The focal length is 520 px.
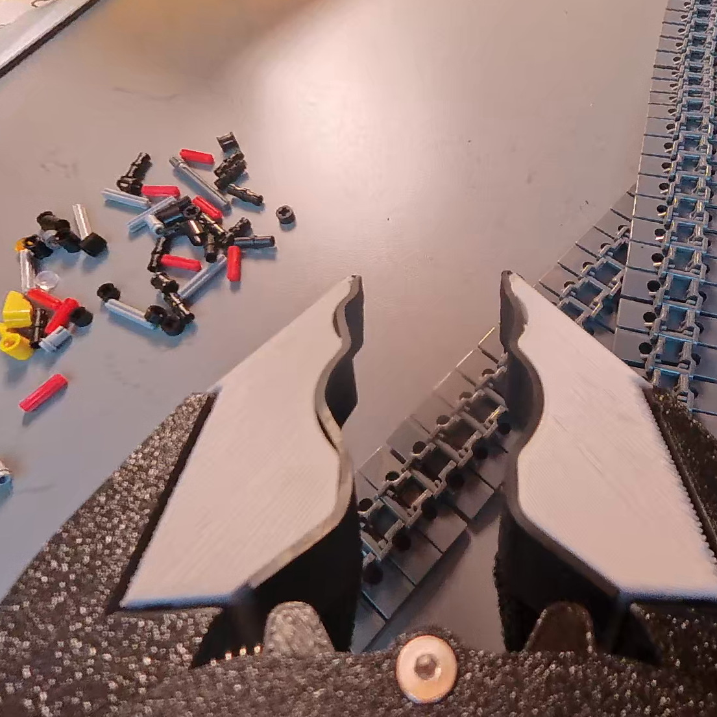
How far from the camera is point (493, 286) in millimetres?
198

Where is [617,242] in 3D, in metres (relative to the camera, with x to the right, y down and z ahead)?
(0.102, -0.046, 0.188)

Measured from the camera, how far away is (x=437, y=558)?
0.155 meters

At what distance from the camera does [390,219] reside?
0.223m

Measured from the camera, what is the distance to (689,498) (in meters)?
0.069

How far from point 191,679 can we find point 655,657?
49mm

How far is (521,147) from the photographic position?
22.7 centimetres

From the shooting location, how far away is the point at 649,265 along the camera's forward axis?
176 mm

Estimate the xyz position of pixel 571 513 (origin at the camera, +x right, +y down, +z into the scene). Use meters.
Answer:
(0.030, 0.021, 0.070)

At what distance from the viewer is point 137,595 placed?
69 millimetres

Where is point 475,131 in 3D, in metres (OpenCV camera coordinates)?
(0.058, -0.108, 0.237)

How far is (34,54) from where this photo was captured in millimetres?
326

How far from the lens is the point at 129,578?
7.1 cm
